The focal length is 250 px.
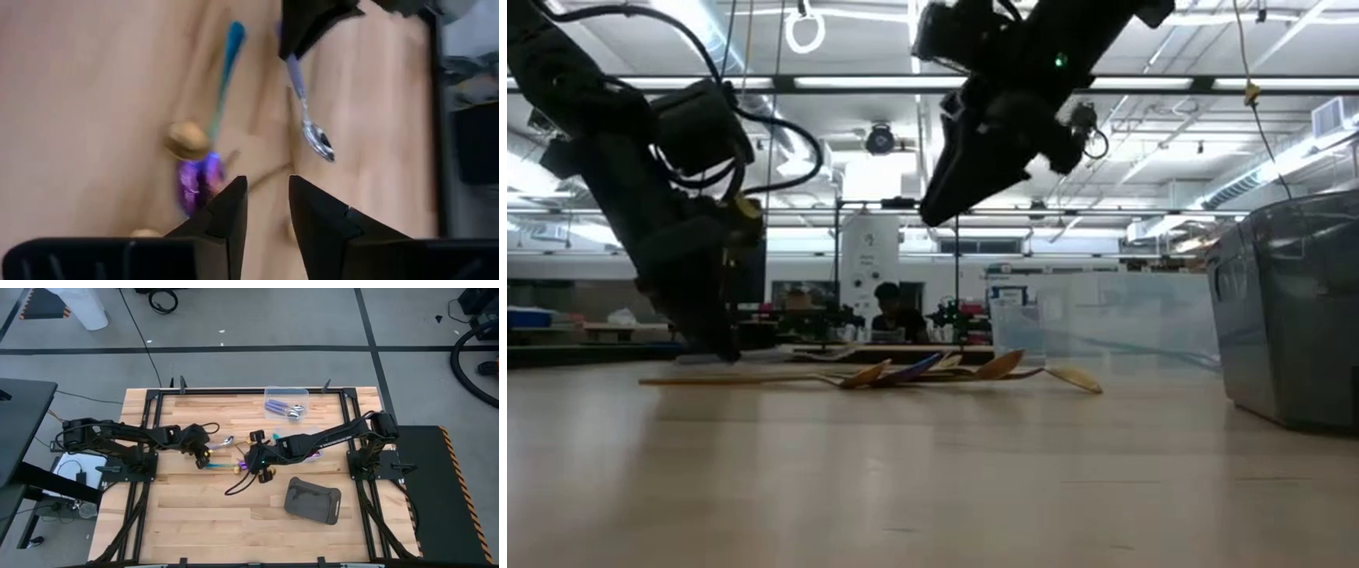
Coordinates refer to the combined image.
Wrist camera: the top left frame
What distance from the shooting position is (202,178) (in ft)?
0.649

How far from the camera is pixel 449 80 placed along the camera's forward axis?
1.491 feet

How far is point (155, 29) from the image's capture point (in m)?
0.227

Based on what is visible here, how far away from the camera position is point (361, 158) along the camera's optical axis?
1.041 ft

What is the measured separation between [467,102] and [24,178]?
3.025 m

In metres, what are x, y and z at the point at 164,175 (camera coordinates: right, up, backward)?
(-0.067, -0.027, -0.205)

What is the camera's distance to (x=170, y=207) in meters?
0.203

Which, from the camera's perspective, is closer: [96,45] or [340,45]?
[96,45]

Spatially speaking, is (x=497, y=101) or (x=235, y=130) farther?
(x=497, y=101)

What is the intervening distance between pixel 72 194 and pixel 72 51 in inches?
4.27

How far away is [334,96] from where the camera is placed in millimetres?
316

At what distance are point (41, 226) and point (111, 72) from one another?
0.120 metres

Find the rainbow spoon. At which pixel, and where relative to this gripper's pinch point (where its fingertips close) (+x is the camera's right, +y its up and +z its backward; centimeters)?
[221,85], offset (-3.6, 7.3, -13.7)

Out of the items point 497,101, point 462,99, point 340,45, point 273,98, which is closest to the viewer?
point 273,98

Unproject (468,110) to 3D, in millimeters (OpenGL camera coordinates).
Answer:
(1701, 244, -1926)

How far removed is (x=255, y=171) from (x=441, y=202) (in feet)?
0.994

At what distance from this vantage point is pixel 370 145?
331 mm

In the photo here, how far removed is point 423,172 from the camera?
0.373 metres
